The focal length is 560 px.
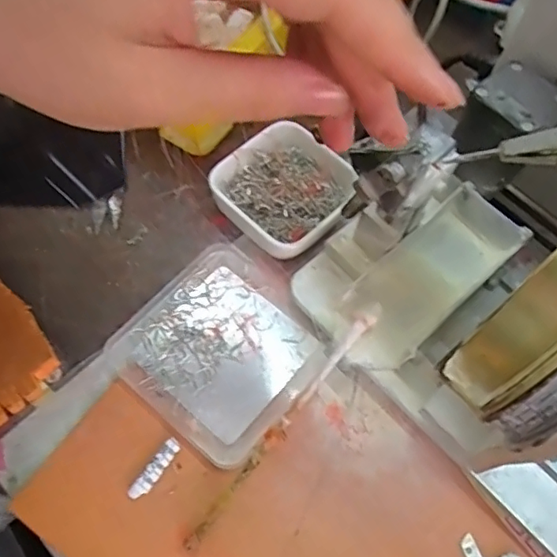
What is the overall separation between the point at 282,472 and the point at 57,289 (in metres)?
0.18

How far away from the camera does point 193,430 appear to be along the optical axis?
32.0 cm

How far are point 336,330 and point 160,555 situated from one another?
15.4cm

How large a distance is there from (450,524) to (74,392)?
8.99 inches

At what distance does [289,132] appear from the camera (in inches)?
15.50

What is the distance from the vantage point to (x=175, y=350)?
1.121 feet

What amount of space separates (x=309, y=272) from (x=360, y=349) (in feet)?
0.20

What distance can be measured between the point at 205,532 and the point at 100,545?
55mm

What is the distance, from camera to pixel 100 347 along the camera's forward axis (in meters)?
0.34

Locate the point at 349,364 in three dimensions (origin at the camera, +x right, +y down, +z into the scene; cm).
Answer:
(4.1, 4.9, 32.2)

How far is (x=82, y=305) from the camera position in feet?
1.18

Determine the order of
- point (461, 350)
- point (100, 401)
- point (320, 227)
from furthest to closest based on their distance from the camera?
point (320, 227) > point (100, 401) > point (461, 350)

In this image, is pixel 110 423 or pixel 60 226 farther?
pixel 60 226

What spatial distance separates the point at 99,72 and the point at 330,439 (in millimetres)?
243

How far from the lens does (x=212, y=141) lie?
0.41 meters

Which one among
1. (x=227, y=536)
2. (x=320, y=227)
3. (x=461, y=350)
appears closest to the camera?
(x=461, y=350)

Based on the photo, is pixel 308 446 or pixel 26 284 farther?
pixel 26 284

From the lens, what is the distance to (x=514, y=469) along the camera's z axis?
0.30m

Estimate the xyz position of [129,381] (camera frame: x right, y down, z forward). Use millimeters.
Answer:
(-89, 61, 334)

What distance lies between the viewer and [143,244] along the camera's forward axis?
38.1 centimetres

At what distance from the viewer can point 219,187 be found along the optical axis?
0.38 m

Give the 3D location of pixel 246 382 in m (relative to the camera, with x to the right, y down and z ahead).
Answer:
(-0.019, 0.062, 0.336)

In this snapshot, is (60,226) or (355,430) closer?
(355,430)
